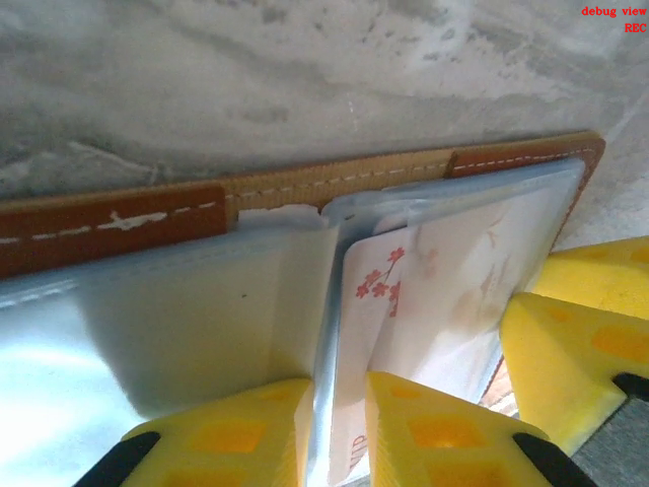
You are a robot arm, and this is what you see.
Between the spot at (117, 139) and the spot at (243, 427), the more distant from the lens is the spot at (243, 427).
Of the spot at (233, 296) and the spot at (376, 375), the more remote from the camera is the spot at (376, 375).
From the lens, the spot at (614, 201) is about 5 inches away.
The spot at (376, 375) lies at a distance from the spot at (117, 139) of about 3 inches.
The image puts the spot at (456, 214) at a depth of 3 inches.
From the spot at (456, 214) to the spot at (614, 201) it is 4 inches.
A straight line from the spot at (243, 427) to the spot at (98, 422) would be 1 inch long.
